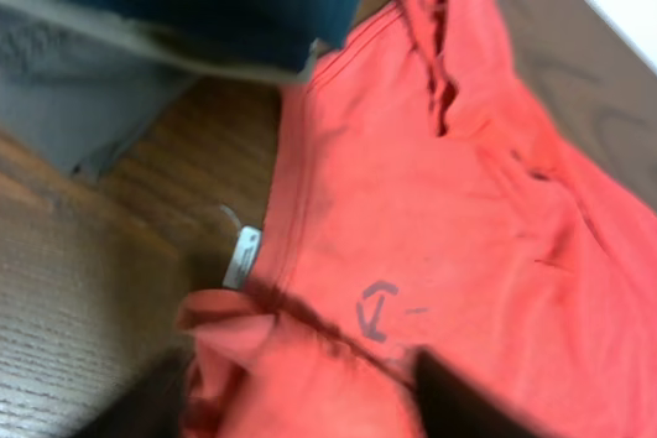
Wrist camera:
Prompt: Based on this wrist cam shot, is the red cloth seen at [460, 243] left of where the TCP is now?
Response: no

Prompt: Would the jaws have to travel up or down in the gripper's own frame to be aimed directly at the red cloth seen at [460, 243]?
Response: down

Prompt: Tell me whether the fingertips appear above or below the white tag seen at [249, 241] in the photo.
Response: below

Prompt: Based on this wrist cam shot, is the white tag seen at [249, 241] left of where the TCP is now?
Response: yes

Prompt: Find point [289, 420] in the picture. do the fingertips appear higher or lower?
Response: higher

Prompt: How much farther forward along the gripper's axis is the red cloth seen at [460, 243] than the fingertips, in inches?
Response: 6.3 inches

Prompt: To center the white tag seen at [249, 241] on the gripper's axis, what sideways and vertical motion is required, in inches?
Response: 1.0 inches left, 1.2 inches down

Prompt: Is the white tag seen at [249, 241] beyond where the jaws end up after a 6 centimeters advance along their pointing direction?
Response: yes

